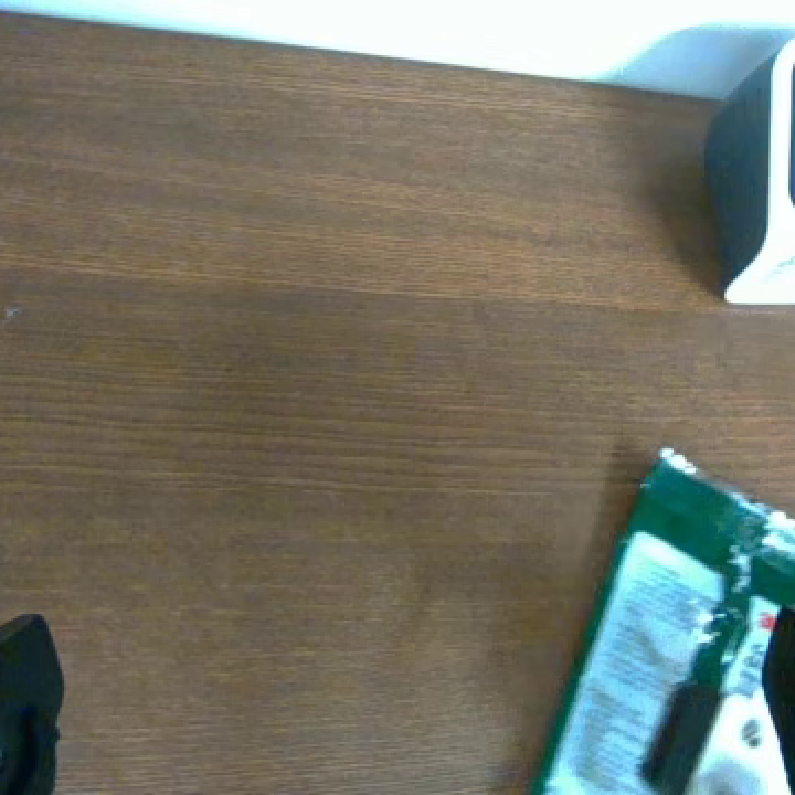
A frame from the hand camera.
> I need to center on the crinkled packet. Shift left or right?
right
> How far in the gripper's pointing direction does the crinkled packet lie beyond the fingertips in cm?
17.2 cm
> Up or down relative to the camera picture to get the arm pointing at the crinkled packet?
down
